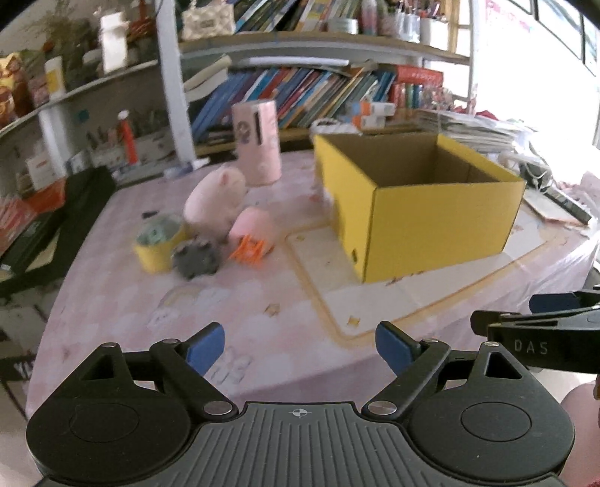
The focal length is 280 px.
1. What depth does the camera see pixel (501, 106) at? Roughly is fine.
113 cm
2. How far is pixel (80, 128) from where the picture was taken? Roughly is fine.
67 cm
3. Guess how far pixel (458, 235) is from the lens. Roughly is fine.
30 cm
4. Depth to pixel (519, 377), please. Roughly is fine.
6 cm
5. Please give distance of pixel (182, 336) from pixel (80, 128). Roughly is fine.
93 cm
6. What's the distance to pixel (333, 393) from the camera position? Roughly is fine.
25 cm
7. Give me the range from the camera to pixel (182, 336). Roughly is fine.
27 cm
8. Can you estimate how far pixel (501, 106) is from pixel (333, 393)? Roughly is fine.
175 cm
